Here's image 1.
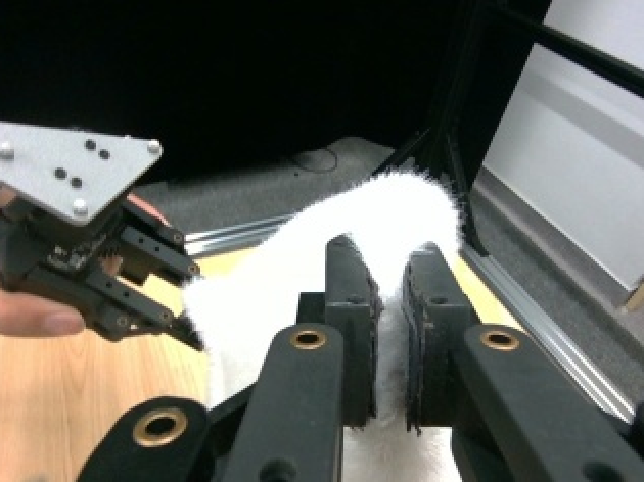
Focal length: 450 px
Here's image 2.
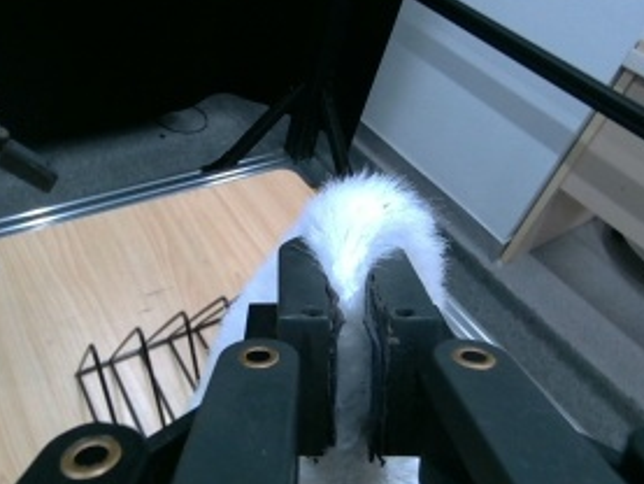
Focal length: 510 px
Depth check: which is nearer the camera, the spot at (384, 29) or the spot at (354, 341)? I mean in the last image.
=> the spot at (354, 341)
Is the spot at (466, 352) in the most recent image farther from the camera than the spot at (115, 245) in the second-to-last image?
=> nope
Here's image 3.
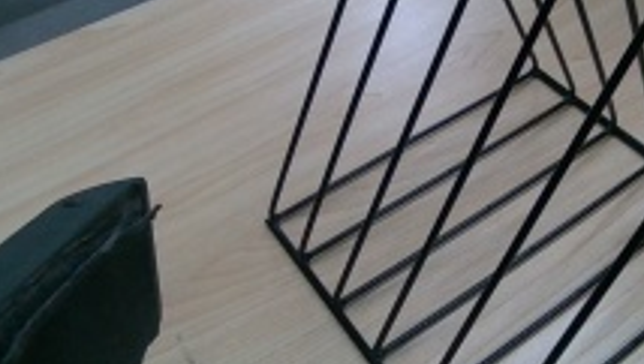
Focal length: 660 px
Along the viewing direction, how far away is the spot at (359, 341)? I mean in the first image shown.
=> 79mm
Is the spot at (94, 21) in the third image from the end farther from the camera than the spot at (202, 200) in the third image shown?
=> yep
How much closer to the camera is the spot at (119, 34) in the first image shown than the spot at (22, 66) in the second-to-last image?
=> 175mm
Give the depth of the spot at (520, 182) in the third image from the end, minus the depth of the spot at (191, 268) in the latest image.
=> 1244mm
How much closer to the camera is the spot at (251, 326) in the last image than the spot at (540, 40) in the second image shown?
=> 1014mm
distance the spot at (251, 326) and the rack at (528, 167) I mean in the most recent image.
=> 166mm
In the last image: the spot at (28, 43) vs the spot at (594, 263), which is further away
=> the spot at (28, 43)
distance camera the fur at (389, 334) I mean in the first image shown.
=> 94mm
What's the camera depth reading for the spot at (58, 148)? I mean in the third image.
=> 395mm
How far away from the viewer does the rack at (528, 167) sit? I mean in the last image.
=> 345mm
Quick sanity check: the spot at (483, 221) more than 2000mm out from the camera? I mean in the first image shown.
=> nope
